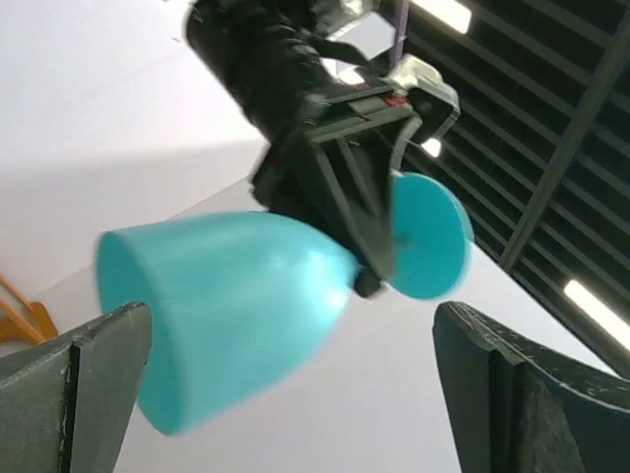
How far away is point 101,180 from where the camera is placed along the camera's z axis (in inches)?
30.21

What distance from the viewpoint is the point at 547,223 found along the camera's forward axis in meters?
2.266

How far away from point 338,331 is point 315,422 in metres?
0.147

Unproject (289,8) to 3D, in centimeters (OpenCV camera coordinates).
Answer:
(-1.6, -14.3, 31.2)

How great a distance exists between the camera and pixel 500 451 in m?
0.098

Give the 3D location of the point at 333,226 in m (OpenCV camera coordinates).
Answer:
(0.009, -0.005, 0.251)

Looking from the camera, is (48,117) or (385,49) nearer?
(48,117)

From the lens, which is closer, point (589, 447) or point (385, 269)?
point (589, 447)

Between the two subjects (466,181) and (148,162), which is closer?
(148,162)

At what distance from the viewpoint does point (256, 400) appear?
0.741 m

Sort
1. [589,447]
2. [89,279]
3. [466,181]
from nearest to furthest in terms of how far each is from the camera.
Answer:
1. [589,447]
2. [89,279]
3. [466,181]

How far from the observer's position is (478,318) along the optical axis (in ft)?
0.397

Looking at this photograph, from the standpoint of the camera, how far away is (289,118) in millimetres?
266

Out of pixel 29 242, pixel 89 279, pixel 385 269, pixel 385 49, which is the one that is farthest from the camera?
pixel 385 49

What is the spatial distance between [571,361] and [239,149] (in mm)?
854

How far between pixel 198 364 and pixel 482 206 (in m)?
2.590

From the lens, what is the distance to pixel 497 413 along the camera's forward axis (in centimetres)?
10.0

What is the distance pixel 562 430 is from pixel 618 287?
7.844ft

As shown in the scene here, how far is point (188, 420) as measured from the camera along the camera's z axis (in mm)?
166

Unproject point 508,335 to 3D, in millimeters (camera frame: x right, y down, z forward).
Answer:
(43, 22, 108)

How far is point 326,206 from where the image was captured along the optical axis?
0.251m

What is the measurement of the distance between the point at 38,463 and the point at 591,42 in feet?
6.512

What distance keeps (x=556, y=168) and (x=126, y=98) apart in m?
1.809
